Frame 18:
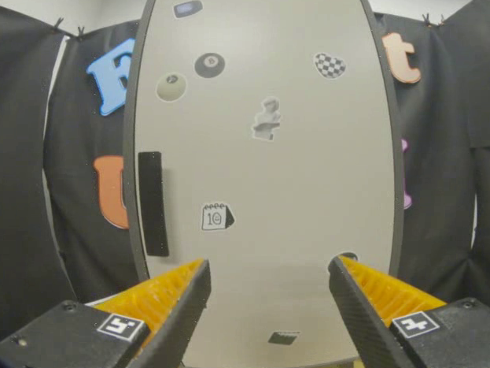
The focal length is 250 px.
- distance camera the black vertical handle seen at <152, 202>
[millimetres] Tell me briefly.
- About 313 mm from the camera.
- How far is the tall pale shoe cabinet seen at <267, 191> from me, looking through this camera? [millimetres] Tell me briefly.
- Roughly 326 mm from the viewpoint.
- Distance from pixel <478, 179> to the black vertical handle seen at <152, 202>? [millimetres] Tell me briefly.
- I'd say 1198 mm.
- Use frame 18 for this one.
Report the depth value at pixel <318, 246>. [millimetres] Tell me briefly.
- 325 mm from the camera.
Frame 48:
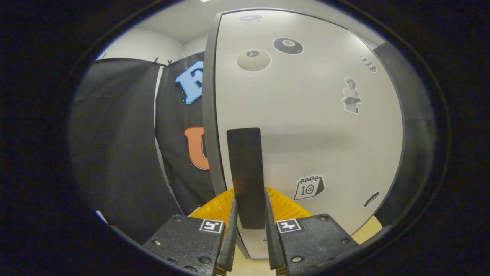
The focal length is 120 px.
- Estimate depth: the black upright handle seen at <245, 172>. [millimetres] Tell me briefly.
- It's about 123 mm away.
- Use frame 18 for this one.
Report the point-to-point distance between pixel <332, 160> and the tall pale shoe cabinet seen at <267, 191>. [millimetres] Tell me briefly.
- Around 99 mm.
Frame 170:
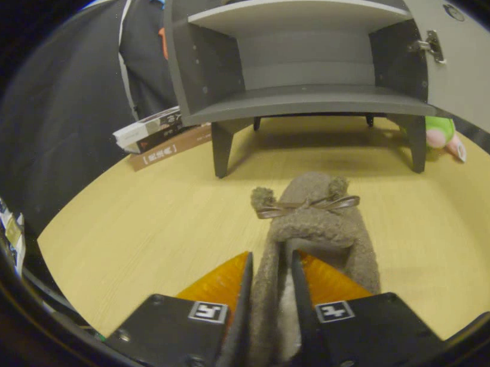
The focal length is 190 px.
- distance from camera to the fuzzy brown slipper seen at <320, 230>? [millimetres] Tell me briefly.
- I'd estimate 124 mm.
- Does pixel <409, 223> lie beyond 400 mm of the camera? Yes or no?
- No
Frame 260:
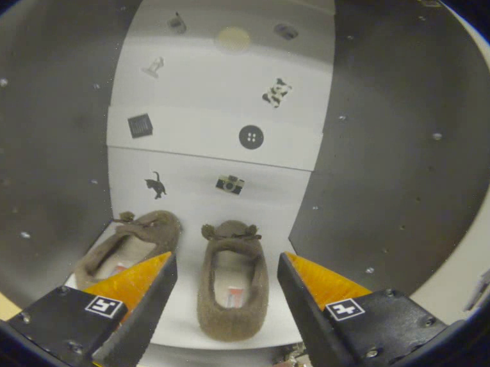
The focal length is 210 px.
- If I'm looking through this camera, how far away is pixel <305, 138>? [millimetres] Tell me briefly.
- Pixel <305, 138> sits about 322 mm away.
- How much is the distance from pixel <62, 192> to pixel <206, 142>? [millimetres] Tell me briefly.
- The distance is about 226 mm.
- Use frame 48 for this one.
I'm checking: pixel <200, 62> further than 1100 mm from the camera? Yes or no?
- No
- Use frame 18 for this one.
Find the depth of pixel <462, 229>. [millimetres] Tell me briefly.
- Pixel <462, 229> sits about 785 mm away.
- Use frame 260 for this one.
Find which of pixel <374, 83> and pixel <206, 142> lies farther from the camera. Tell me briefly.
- Pixel <206, 142> is the more distant one.
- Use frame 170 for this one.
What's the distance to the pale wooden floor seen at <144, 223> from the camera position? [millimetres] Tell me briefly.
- The pale wooden floor seen at <144, 223> sits about 292 mm away.
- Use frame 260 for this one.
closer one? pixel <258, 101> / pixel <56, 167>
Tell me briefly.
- Pixel <56, 167> sits closer.
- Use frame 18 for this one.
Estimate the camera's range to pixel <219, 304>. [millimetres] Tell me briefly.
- The depth is 339 mm.
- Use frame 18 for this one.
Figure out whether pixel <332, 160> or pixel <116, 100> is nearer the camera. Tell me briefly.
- That's pixel <332, 160>.
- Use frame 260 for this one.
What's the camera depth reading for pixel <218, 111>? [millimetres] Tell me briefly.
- 290 mm from the camera.
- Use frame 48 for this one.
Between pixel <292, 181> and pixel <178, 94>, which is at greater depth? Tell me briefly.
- Pixel <178, 94> sits farther back.
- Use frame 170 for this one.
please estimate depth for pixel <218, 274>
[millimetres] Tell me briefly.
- Maybe 114 mm.
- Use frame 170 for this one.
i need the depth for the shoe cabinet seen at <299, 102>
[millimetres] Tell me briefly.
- 233 mm.
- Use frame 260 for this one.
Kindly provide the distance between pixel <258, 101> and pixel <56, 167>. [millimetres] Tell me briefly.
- Best guess: 299 mm.
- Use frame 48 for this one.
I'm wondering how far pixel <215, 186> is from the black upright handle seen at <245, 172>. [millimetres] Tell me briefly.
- Close to 79 mm.
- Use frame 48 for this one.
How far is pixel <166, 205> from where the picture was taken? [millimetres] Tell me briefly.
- Estimated at 665 mm.
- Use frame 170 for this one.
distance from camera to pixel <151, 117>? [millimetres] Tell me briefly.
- Maybe 527 mm.
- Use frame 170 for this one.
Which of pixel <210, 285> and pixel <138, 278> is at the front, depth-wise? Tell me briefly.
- I'd say pixel <210, 285>.
